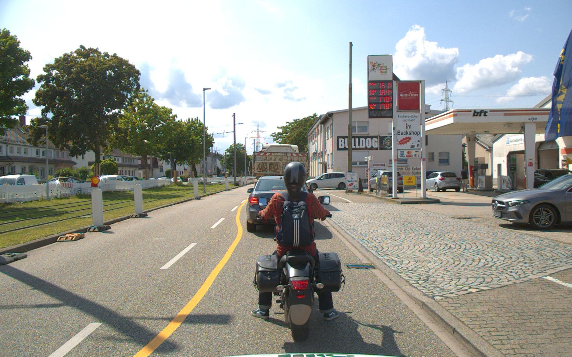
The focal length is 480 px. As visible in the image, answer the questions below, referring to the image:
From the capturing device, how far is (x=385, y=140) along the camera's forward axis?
1962 inches

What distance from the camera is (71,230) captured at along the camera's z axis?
1342cm

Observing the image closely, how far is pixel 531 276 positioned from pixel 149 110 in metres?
55.4

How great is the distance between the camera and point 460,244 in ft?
32.3

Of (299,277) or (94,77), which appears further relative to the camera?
(94,77)

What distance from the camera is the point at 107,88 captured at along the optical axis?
3853 centimetres

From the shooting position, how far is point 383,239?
11.2 meters

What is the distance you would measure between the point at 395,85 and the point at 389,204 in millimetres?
6794

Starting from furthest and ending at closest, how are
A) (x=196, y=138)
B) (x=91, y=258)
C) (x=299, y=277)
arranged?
(x=196, y=138)
(x=91, y=258)
(x=299, y=277)

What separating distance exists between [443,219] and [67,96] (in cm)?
3336

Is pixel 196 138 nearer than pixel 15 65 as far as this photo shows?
No

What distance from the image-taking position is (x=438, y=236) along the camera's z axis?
11.0 metres

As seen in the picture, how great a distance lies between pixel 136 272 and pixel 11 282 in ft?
5.94

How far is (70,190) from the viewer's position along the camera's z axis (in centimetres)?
3465

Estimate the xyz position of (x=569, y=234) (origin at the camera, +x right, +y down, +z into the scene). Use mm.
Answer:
(6432, 1290, 11094)

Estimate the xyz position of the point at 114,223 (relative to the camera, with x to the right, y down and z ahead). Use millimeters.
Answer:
(-5967, 1539, 16313)

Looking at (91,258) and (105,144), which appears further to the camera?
(105,144)

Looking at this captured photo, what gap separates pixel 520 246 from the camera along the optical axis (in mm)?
9389

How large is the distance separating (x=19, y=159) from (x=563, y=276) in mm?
67885

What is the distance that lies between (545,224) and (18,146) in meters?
65.6

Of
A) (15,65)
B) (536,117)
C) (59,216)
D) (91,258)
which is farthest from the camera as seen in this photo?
(536,117)

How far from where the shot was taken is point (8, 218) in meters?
19.1

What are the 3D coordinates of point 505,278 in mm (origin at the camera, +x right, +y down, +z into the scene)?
(3053, 1396, 6827)
